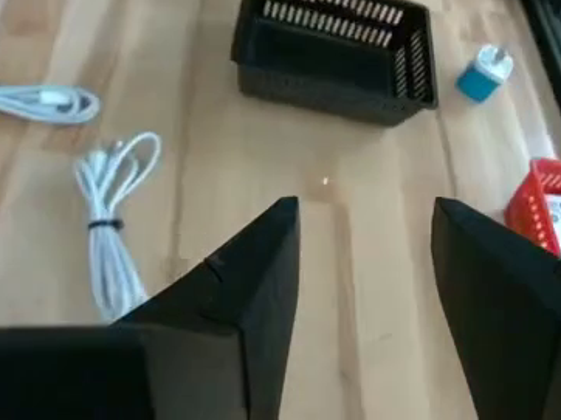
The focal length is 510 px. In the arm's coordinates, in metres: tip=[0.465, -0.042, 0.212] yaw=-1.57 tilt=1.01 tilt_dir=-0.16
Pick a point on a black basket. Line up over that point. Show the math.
Black basket: pixel (332, 53)
Going straight down, the gripper lands at: (246, 397)
Offset right in the picture ≈ 0.046 m
Offset up in the picture ≈ 0.268 m
Picture right, in the arm's axes = (cos(yaw), sin(yaw)) = (cos(-1.57), sin(-1.57)) = (0.001, -1.000)
Picture up, in the arm's axes = (-sin(yaw), cos(yaw)) = (1.000, 0.001)
Move = offset right × picture right + offset up × picture up = 0.046 × (0.001, -1.000) + 0.268 × (1.000, 0.001) = (0.268, -0.046) m
Target = tip + move = (0.465, -0.042) + (0.268, -0.046) = (0.733, -0.088) m
Distance to move = √(0.268² + (-0.046)²) = 0.272 m
Lined up to begin with (within 0.02 m)? 0.272 ≥ 0.02, so no
